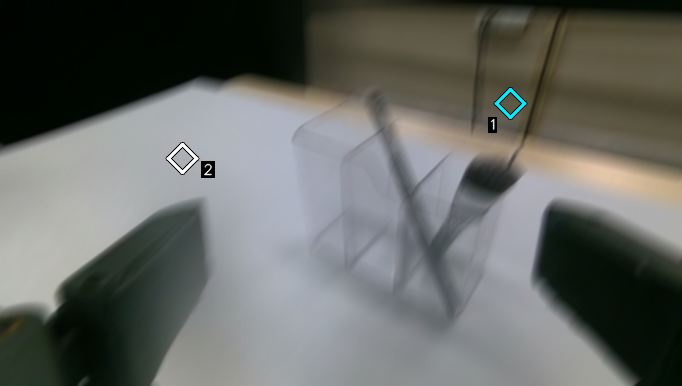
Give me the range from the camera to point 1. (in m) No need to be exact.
Approx. 1.36 metres.

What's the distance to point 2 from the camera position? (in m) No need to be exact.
Approx. 0.42 metres.

